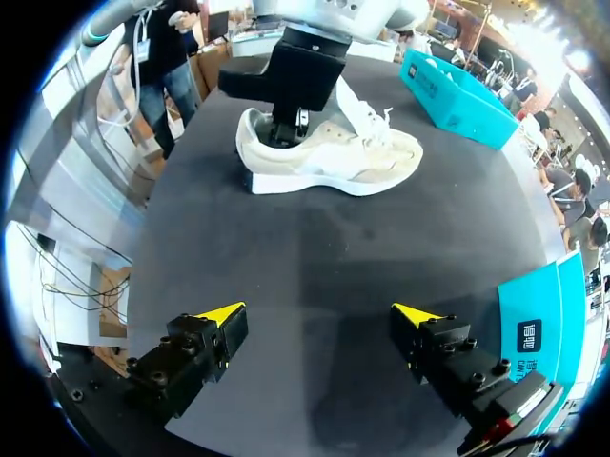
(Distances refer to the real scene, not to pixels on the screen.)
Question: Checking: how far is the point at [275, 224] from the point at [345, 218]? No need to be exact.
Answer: 10 cm

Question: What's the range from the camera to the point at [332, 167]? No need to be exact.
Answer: 25 cm

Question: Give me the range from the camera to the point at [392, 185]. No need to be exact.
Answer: 29 cm

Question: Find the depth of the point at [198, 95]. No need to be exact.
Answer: 108 cm

